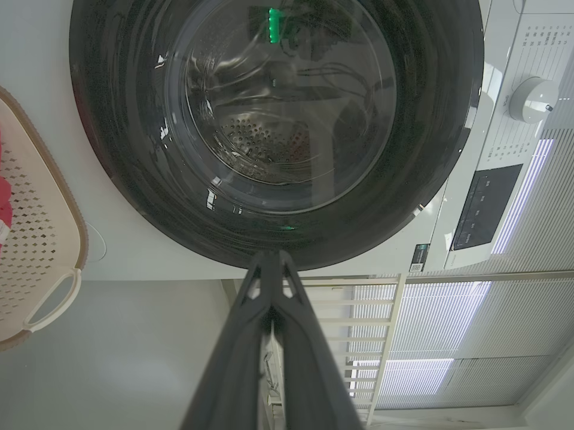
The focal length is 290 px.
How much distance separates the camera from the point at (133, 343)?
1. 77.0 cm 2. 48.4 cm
1
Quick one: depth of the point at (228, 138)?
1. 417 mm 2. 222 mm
1
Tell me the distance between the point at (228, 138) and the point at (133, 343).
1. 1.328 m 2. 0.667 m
2
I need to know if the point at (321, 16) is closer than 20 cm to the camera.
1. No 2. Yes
1
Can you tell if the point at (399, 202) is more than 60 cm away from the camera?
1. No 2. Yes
1
